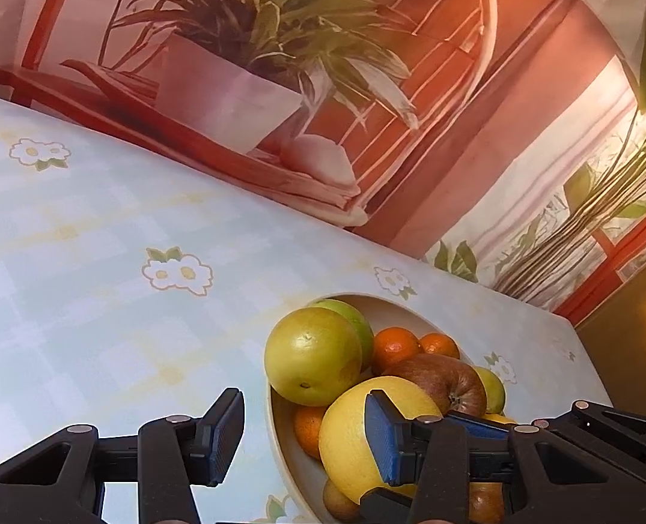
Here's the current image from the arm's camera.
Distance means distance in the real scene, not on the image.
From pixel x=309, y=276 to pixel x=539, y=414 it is 27 cm.
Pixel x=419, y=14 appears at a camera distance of 36 cm.
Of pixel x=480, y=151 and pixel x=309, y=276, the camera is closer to pixel x=309, y=276.
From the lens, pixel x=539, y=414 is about 39 cm away.
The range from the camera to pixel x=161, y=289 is 25 cm.
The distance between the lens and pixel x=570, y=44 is 38 cm.
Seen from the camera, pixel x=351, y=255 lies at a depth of 39 cm.
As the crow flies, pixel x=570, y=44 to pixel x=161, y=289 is 46 cm.
